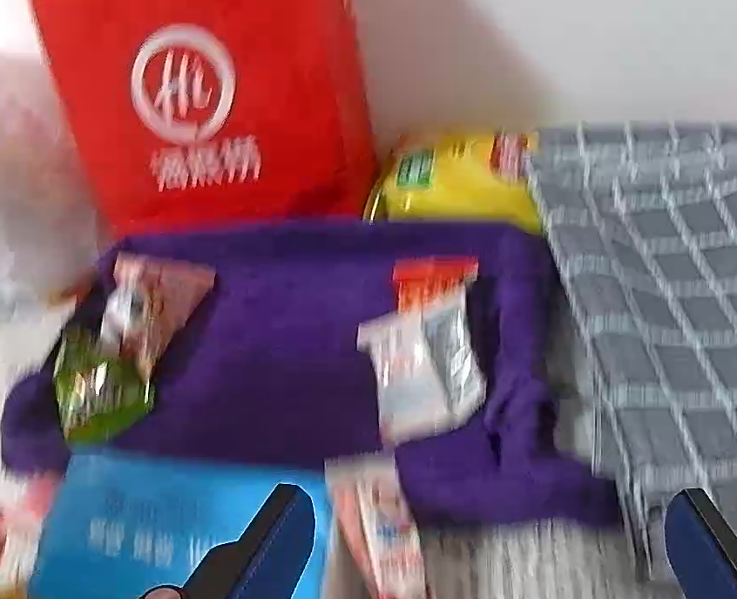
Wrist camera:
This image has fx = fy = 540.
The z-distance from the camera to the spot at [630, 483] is 20.2 centimetres.
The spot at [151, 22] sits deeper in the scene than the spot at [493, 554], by 8.2 centimetres.
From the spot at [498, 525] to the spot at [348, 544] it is 7.7 centimetres.
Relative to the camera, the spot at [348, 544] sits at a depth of 20.1 centimetres.
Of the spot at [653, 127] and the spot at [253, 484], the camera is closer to the spot at [253, 484].
